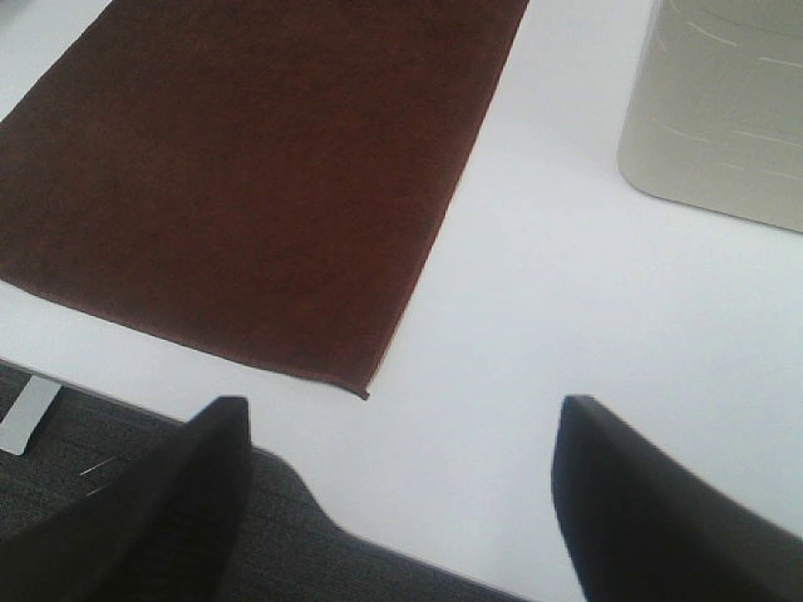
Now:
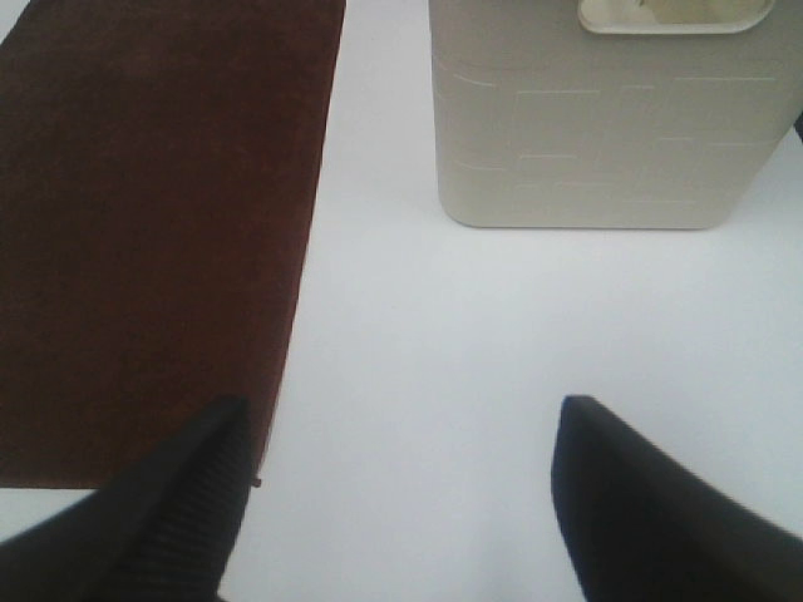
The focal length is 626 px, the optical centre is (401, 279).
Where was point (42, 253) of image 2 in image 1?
[211, 119]
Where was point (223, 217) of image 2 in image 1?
[386, 123]
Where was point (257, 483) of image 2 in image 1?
[365, 396]
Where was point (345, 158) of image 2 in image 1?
[523, 87]
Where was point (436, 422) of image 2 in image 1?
[553, 389]
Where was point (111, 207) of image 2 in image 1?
[281, 88]
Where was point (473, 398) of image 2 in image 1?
[599, 376]
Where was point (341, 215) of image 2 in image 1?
[505, 148]
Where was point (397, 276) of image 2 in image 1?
[548, 228]
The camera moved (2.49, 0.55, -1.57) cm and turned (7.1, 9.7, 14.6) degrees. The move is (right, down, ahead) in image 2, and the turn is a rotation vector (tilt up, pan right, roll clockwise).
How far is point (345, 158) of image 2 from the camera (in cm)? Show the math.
In image 1: (523, 87)
Lens distortion: small
With the camera's turn undone = (523, 87) rotated by (-7.1, -9.7, -14.6) degrees = (374, 160)
Shift in x = 374 - 345 = 29 px
Pixels from centre = 374 - 401 = -27 px
Depth = (focal length × move right - pixels from centre × move ahead) / shift = (626 × 2.49 - (-27) × (-1.57)) / 29 = (1558.74 - 42.39) / 29 = 1516.35 / 29 = 52.3 cm
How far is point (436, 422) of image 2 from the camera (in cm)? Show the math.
In image 1: (553, 389)
Lens distortion: small
With the camera's turn undone = (553, 389) rotated by (-7.1, -9.7, -14.6) degrees = (480, 437)
Shift in x = 480 - 436 = 44 px
Pixels from centre = 480 - 401 = 79 px
Depth = (focal length × move right - pixels from centre × move ahead) / shift = (626 × 2.49 - 79 × (-1.57)) / 44 = (1558.74 - (-124.03)) / 44 = 1682.77 / 44 = 38.2 cm
